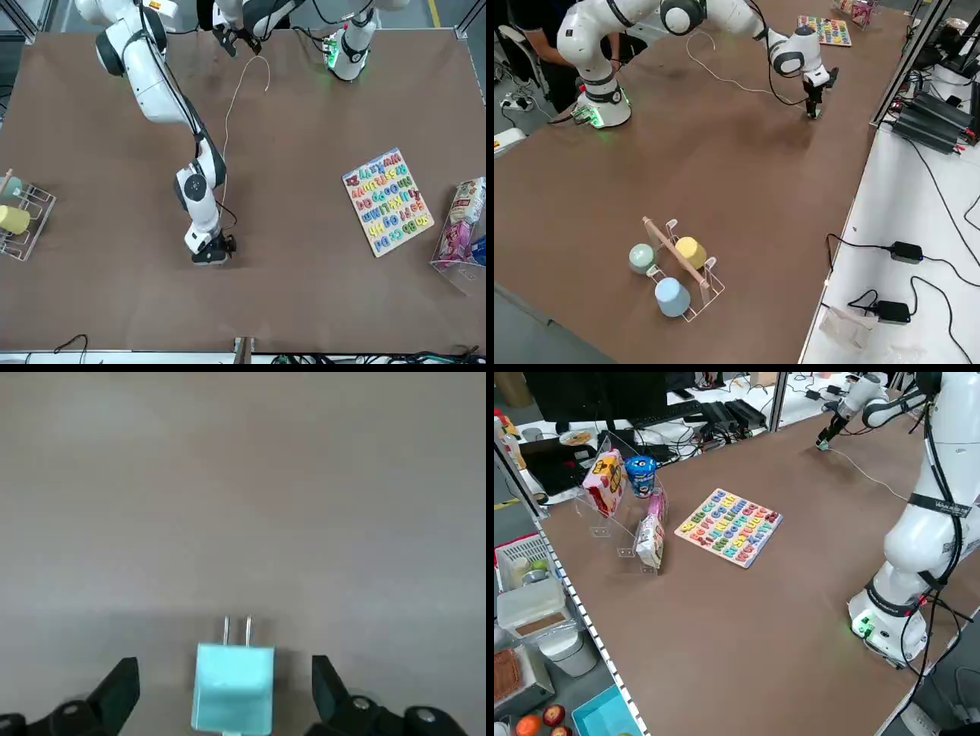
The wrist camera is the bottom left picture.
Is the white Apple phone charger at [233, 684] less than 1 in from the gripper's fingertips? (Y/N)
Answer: Y.
